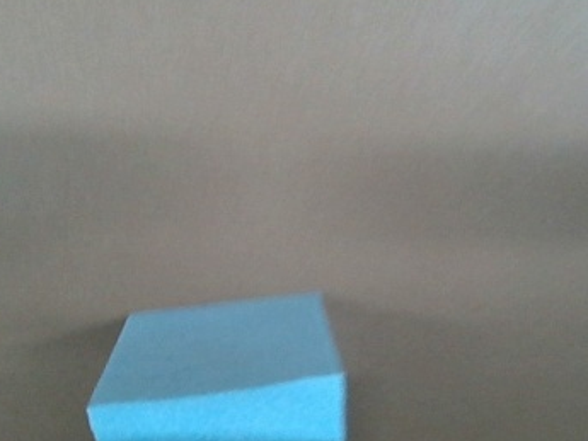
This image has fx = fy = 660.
Depth to point (461,309), please.
(A) 5.6 in
(B) 4.0 in
(C) 7.9 in
(D) 11.0 in
=> C
Depth to point (336,70), please.
(A) 13.6 in
(B) 7.2 in
=> B
Depth to point (362,82), please.
(A) 3.8 in
(B) 7.3 in
(C) 13.9 in
=> B
Depth to point (556,409), please.
(A) 8.2 in
(B) 11.7 in
(C) 23.7 in
(D) 16.6 in
=> A
